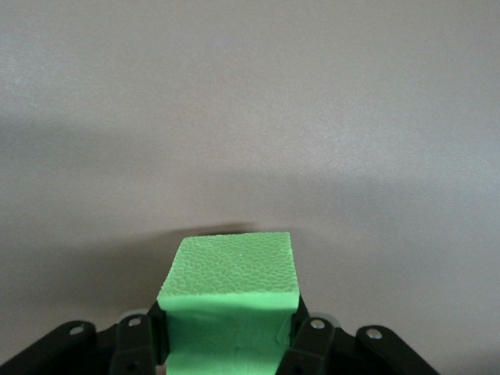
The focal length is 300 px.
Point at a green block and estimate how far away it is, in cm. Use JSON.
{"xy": [228, 296], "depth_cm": 11.9}
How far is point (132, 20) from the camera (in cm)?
16.7
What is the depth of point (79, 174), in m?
0.173
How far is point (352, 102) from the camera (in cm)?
20.3
